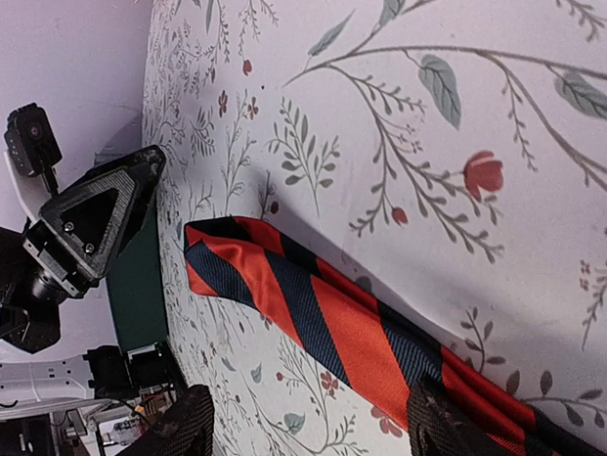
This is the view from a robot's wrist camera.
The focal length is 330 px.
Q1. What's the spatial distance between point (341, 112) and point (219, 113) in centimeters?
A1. 12.2cm.

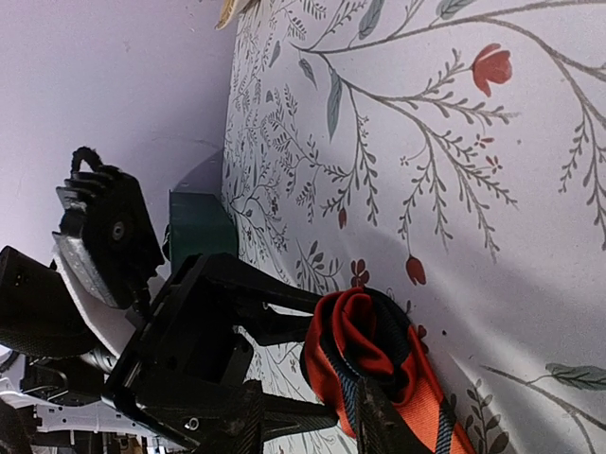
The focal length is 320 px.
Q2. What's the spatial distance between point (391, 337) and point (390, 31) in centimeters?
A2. 12.5cm.

